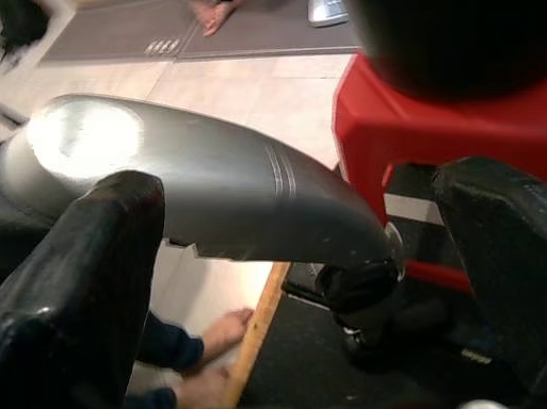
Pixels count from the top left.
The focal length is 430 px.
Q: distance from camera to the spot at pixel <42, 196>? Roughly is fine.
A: Roughly 24 cm from the viewpoint.
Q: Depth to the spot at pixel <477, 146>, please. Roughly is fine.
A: Somewhere near 39 cm.
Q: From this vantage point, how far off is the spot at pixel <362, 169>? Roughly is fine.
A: Estimated at 53 cm.
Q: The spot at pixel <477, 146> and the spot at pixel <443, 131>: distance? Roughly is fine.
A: Estimated: 3 cm.
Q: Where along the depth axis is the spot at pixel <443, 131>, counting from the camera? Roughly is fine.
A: Maybe 40 cm.
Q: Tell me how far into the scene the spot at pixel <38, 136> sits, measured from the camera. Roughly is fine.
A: The spot at pixel <38, 136> sits about 24 cm away.
